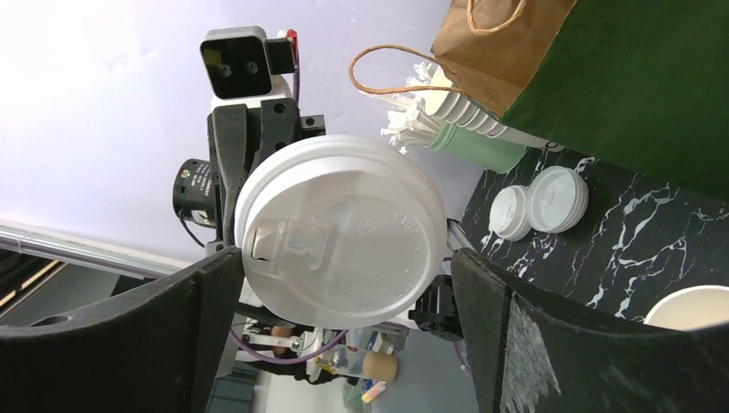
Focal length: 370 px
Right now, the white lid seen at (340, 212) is 0.8 inches from the gripper tips.
